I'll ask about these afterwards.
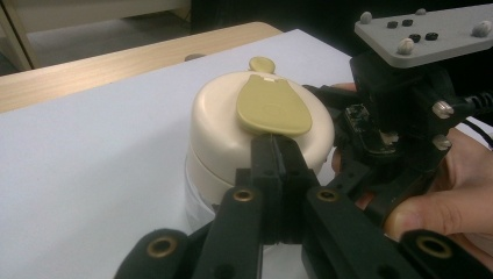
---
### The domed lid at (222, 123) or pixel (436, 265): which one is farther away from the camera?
The domed lid at (222, 123).

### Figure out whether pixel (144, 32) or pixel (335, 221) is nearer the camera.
Pixel (335, 221).

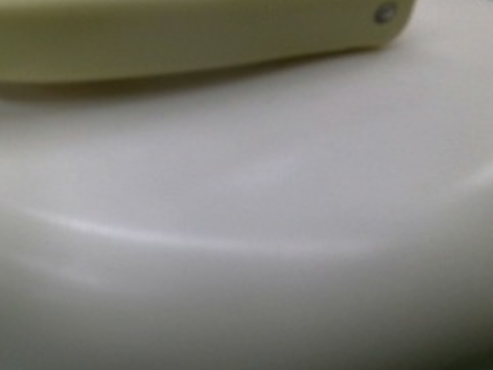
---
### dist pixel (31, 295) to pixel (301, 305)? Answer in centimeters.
About 3.0 cm.

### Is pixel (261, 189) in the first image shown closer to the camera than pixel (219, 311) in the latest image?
Nope.

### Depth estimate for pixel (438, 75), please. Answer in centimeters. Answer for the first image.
About 10.8 cm.

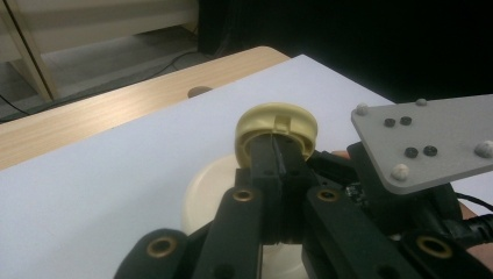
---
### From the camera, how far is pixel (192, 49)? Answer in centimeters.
About 183.7 cm.

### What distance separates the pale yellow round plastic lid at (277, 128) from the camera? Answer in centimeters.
About 10.8 cm.

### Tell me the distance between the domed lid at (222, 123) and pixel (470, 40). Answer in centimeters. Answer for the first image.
About 10.5 cm.

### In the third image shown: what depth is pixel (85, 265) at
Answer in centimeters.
About 19.8 cm.

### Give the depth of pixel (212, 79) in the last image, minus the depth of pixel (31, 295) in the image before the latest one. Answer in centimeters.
40.7 cm.

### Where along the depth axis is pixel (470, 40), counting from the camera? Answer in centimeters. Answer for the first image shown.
About 10.1 cm.

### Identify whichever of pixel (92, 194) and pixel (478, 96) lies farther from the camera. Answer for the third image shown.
Pixel (92, 194).

